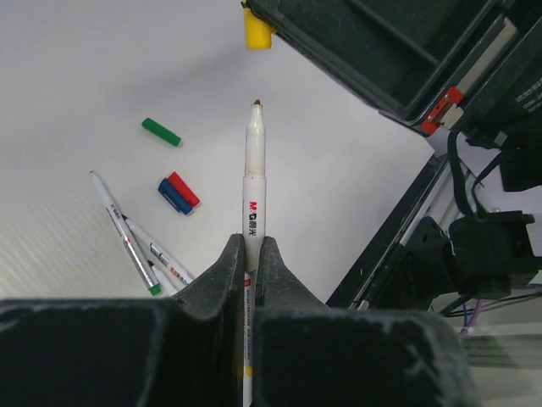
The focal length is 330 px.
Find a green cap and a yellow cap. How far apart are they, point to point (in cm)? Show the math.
Green cap: at (157, 129), depth ≈ 35.1 cm
Yellow cap: at (258, 31), depth ≈ 13.5 cm
Offset across the image ≈ 11.6 cm
Depth offset = 35.1 − 13.5 = 21.6 cm
Distance = √(offset across the image² + depth offset²) = √(11.6² + 21.6²) = 24.5 cm
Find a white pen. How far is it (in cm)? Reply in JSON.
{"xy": [130, 245], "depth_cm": 30.1}
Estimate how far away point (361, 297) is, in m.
0.408
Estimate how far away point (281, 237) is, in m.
0.383
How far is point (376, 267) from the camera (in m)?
0.438
